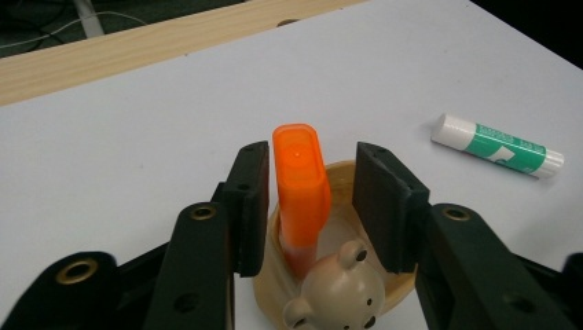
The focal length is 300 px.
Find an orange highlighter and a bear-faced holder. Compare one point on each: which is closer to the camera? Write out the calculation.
Orange highlighter: at (303, 179), depth ≈ 7.2 cm
Bear-faced holder: at (348, 292), depth ≈ 9.2 cm
Compare the depths: 7.2 < 9.2
Closer to the camera: orange highlighter
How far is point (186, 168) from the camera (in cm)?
22.7
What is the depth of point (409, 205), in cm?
7.9
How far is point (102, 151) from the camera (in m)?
0.23
